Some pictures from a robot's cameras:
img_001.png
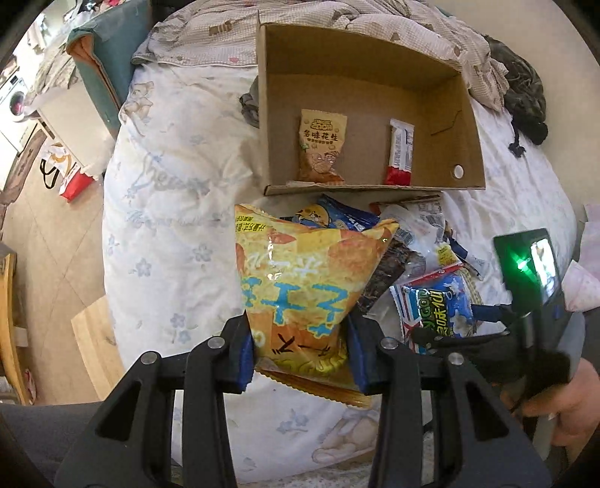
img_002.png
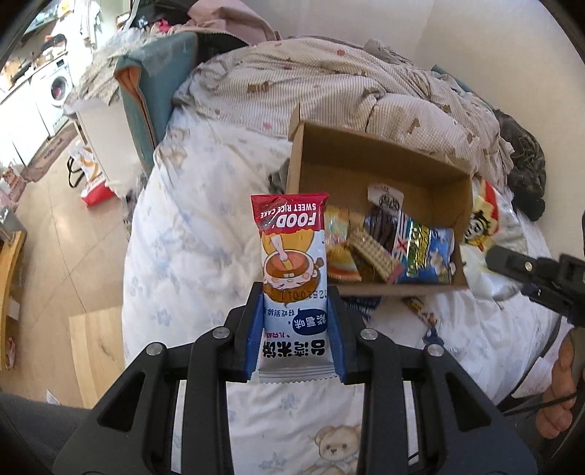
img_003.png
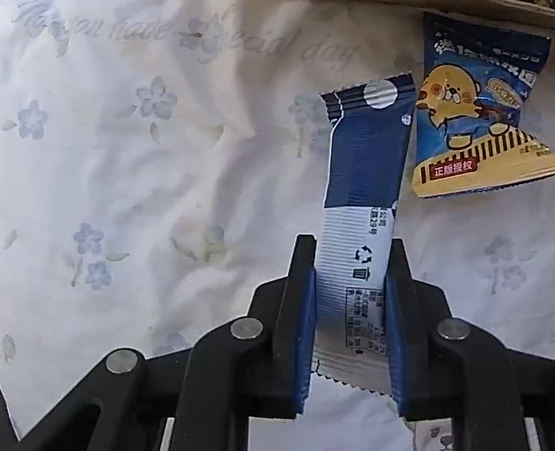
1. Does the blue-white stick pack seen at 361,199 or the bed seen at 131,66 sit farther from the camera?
the bed
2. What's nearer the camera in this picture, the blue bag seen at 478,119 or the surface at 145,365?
the surface at 145,365
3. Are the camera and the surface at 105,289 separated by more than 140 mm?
yes
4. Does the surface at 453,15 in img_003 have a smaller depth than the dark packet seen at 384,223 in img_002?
yes
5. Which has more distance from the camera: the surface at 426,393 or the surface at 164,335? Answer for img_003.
the surface at 164,335
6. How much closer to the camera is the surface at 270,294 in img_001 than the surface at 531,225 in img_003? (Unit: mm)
108 mm
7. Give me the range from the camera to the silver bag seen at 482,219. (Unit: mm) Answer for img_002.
120 mm
